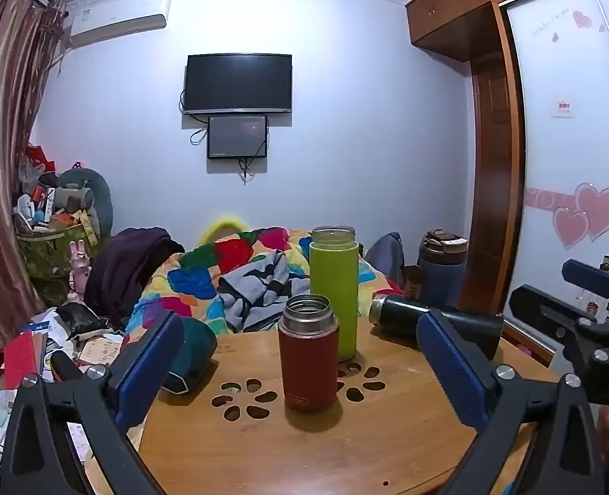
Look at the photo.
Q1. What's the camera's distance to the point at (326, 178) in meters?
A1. 2.02

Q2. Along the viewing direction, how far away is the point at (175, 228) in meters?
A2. 1.85

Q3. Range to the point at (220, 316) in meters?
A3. 0.73

